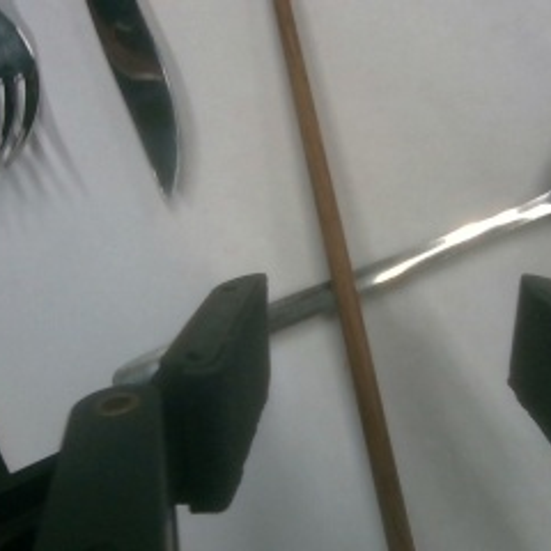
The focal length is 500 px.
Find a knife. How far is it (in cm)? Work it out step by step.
Pixel: (122, 28)
Edge pixels: (124, 100), (166, 83)
Size in pixels = sqrt((166 - 124)**2 + (100 - 83)**2) = 45 px
Actual size ~ 1.4 cm
Depth = focal length * actual size / size in pixels = 500 * 1.4 / 45 = 15.6 cm
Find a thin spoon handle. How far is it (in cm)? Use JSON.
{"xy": [308, 304], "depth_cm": 14.1}
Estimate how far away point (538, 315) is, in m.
0.089
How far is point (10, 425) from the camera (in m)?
0.136
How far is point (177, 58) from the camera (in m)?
0.156
